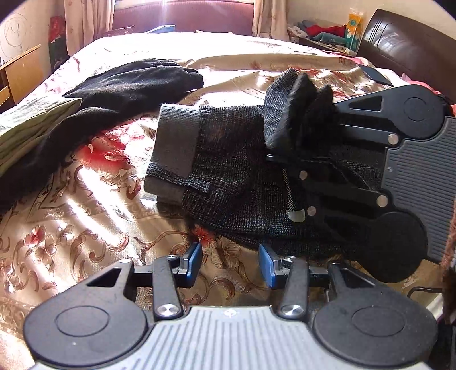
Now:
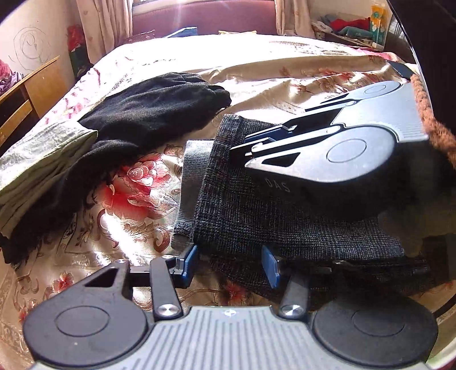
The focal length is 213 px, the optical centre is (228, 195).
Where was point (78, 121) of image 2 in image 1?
[61, 96]
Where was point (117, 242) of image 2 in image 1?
[92, 192]
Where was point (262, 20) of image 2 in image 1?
[240, 22]
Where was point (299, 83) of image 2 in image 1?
[267, 75]
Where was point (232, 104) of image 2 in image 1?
[204, 86]
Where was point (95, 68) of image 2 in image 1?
[74, 58]
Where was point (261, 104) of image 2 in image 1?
[230, 88]
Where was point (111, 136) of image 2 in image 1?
[93, 105]
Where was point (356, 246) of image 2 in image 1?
hidden
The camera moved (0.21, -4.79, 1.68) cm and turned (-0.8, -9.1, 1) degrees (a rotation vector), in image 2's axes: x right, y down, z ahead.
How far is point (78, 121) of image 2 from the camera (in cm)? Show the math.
Match in image 1: (61, 96)
Lens distortion: too large to triangulate
Depth by eye: about 30.7 cm
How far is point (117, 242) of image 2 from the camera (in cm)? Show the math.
Match in image 1: (92, 192)
Lens distortion: too large to triangulate
Depth by eye: about 17.8 cm
